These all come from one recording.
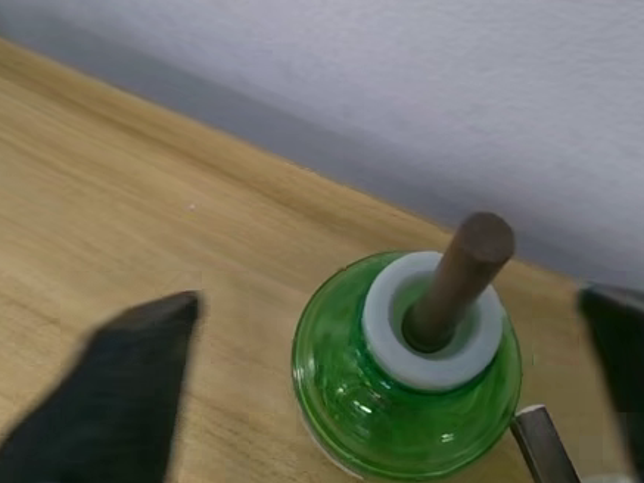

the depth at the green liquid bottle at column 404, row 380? 8.8 centimeters
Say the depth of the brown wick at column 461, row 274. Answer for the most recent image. 7.4 centimeters
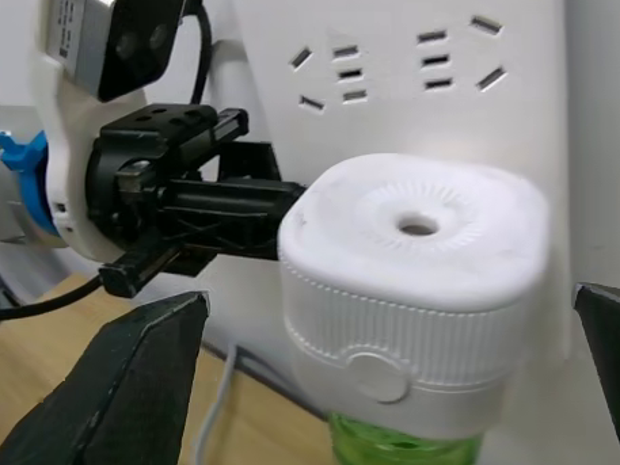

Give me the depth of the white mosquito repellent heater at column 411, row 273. 10.8 centimeters
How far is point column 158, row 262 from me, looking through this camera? 19.3 centimeters
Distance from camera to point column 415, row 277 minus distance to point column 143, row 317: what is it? 2.2 centimeters
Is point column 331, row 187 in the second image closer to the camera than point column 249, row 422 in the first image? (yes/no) no
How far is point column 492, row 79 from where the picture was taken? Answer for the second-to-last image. 17.9 centimeters
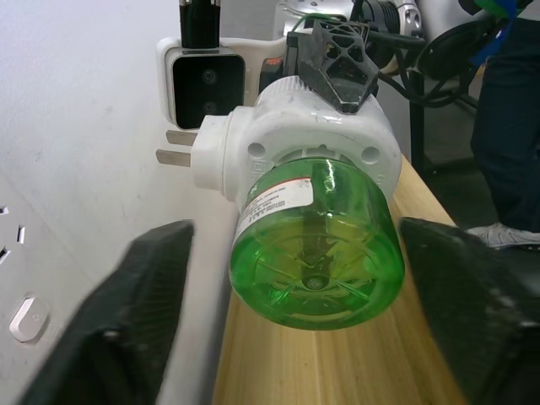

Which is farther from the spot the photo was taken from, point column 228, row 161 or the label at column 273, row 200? point column 228, row 161
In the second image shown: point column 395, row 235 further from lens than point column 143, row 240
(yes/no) no
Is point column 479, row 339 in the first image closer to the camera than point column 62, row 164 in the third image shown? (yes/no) yes
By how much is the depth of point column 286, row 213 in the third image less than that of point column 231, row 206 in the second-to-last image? 10.2 centimeters
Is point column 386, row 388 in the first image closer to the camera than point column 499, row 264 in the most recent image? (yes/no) no
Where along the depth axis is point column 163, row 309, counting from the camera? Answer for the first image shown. 8.7 centimeters
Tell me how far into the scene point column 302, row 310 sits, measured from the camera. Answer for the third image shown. 10.1 centimeters
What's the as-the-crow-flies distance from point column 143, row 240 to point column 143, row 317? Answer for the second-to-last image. 11.8 centimeters
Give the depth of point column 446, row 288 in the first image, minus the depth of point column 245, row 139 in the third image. -3.4 centimeters
